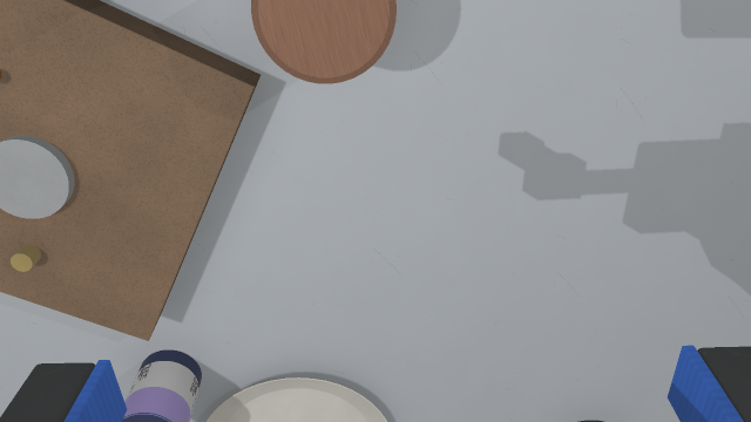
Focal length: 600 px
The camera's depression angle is 66°.
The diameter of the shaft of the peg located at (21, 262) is 1.4 cm.
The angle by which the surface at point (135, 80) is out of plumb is 90°.
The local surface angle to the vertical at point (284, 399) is 90°.
